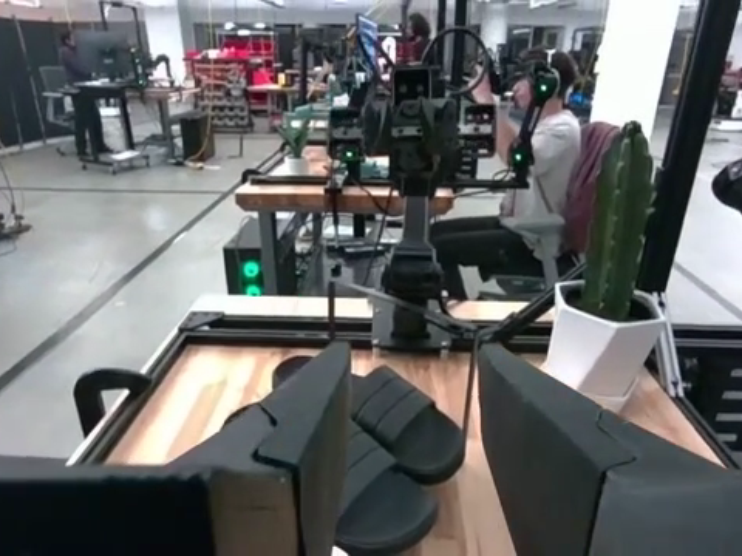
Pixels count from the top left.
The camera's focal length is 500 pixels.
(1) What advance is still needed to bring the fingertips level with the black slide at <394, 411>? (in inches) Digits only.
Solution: 14
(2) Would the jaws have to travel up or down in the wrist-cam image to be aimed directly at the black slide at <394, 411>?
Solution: down
